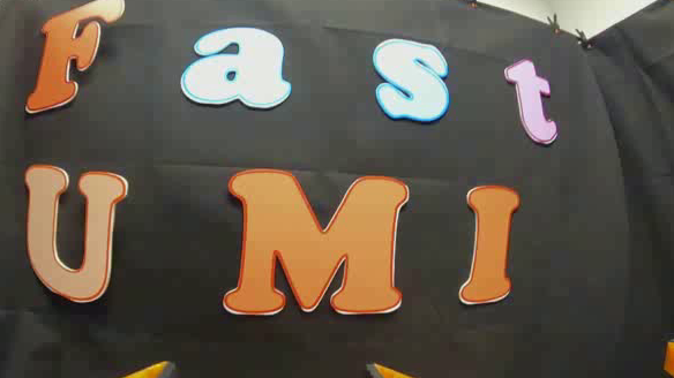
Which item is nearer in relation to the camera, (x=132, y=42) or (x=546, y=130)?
(x=132, y=42)

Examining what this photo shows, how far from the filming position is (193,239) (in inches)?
25.71

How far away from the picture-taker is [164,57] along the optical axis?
0.690 m

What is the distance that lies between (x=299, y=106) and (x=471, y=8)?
0.610m

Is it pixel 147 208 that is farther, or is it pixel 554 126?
pixel 554 126

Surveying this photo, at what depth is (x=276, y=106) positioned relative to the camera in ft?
2.397

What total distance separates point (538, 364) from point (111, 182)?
113.3 cm

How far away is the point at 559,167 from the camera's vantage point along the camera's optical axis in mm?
860

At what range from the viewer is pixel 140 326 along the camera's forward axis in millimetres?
600

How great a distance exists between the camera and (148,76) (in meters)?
0.676

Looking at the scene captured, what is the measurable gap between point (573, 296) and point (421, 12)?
92.0cm

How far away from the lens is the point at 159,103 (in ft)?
2.214

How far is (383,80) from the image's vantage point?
2.587ft

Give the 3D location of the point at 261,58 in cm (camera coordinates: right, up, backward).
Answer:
(-15.2, 32.3, -74.0)

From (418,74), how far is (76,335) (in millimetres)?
992

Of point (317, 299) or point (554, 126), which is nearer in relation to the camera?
point (317, 299)

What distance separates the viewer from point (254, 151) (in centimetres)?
70.6

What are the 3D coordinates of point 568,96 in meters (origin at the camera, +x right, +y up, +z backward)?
(0.685, 0.311, -0.894)

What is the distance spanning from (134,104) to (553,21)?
3.988 feet

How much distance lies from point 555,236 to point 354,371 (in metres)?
0.613

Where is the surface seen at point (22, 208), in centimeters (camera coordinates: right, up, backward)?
(-65.6, -3.4, -57.0)
